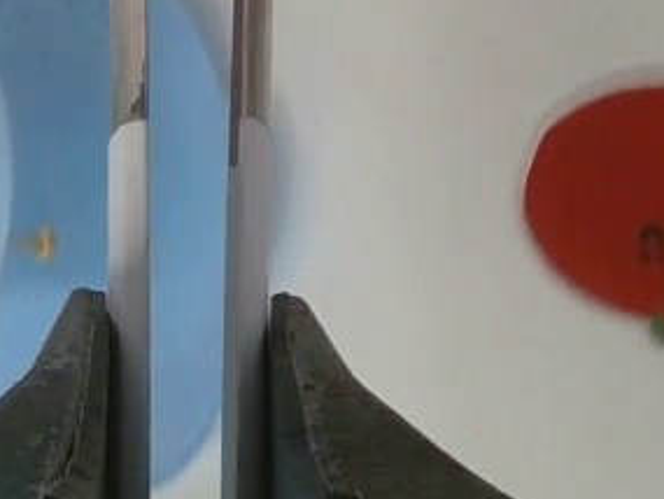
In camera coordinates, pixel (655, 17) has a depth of 33.5 cm.
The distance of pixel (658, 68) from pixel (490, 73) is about 5.6 cm.
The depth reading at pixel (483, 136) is 36.2 cm.
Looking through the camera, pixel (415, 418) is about 37.3 cm away.
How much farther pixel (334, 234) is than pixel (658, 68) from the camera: 5.5 cm.
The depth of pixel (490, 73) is 36.1 cm.
